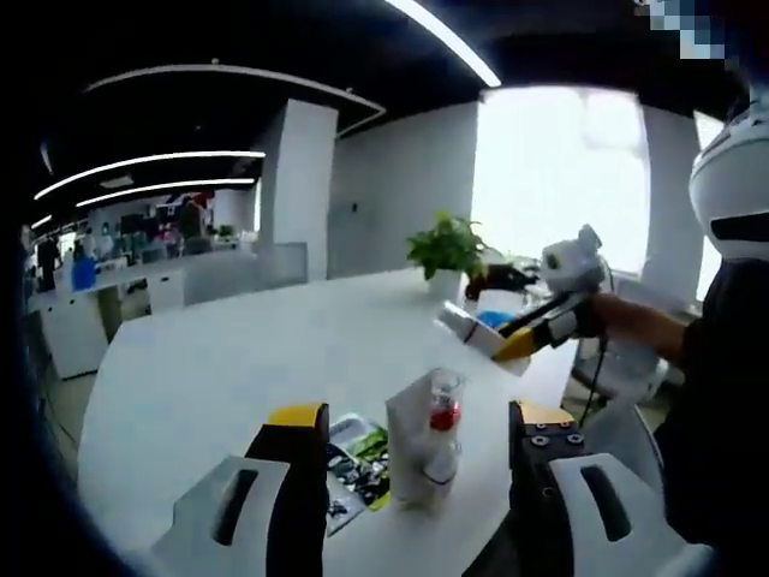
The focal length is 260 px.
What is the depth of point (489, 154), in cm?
211.3
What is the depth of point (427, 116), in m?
2.360
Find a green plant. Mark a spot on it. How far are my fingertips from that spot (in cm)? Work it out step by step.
Where the fingertips would meet: at (405, 394), depth: about 12.4 cm
Green plant: at (447, 247), depth: about 100.6 cm
Ahead = object depth - fingertip depth = 100.6 - 12.4 = 88.2 cm
Right of the fingertips: about 15.1 cm
Down from the fingertips: about -24.8 cm
Straight-line distance = sqrt(ahead^2 + right^2 + down^2) = sqrt(88.2^2 + 15.1^2 + (-24.8)^2) = 92.9 cm
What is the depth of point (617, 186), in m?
1.468
